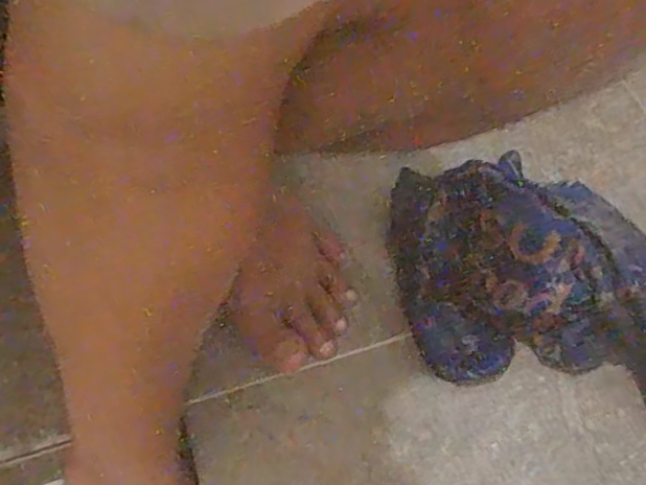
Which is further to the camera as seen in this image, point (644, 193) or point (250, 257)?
point (644, 193)

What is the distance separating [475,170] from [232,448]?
0.29 metres

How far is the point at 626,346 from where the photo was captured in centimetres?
46.1

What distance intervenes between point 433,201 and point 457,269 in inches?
2.50

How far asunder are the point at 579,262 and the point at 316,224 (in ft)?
0.68

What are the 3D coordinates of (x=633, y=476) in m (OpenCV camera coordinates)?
(0.228, 0.171, 0.445)

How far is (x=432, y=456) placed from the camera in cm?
45.6

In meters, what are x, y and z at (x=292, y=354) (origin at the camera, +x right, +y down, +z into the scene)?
(-0.023, 0.086, 0.486)

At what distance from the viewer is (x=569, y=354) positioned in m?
0.48

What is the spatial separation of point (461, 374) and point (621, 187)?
0.843 ft

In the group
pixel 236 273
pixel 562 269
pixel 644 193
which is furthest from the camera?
pixel 644 193

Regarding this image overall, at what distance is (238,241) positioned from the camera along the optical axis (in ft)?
1.63

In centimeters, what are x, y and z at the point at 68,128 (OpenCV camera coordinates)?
(-16.9, -7.6, 43.9)

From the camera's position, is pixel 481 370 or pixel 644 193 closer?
pixel 481 370

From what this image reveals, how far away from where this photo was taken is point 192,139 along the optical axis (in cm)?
48.3

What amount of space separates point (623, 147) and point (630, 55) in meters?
0.45

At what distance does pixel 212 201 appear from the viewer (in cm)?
49.0

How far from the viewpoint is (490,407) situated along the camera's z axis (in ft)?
1.56

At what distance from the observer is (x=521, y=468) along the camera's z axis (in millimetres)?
449

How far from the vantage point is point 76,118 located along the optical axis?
1.449 feet

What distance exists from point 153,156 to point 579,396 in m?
0.37

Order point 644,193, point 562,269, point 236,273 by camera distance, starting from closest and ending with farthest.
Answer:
point 562,269, point 236,273, point 644,193
